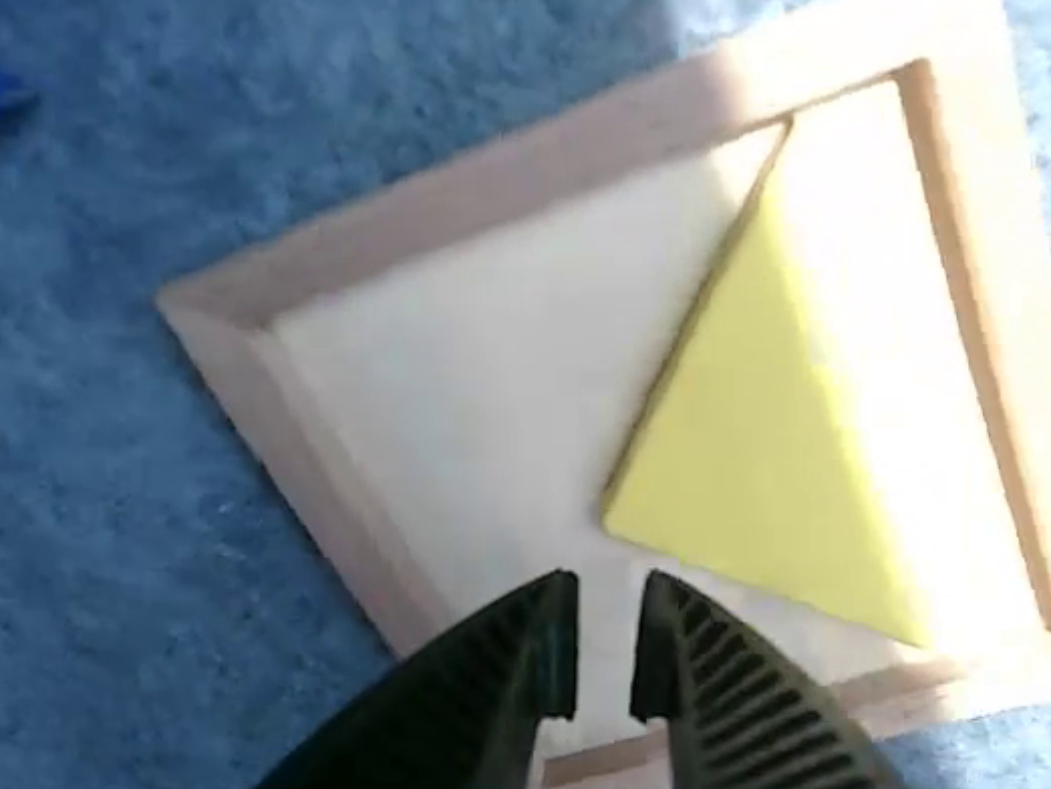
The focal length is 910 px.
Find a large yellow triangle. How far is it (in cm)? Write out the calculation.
Location: (776, 449)
Opposite edges: (625, 448), (965, 354)
Size in the image = sqrt((965 - 625)^2 + (448 - 354)^2) = 353 px
Real size: about 5.4 cm
Depth = focal length * real size / size in the image = 910 * 5.4 / 353 = 13.9 cm
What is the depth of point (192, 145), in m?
0.132
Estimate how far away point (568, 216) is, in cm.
13.1
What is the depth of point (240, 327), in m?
0.136
